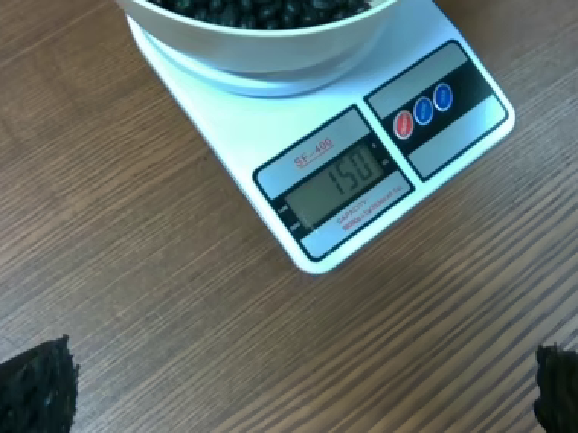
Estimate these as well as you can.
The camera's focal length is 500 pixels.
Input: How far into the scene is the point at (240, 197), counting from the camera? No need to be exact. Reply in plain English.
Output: Its depth is about 27 cm.
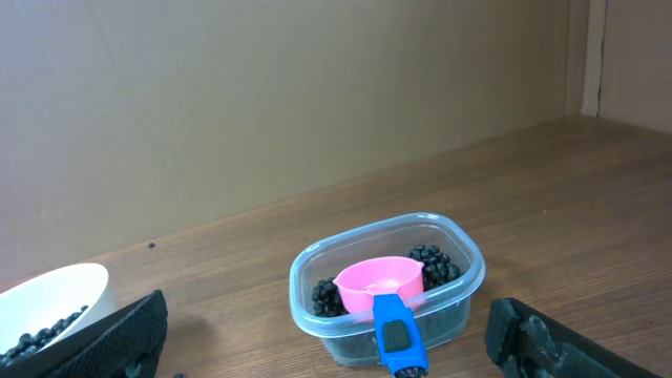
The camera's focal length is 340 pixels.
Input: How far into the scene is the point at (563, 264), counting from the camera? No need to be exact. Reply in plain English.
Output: Its depth is about 33 cm.
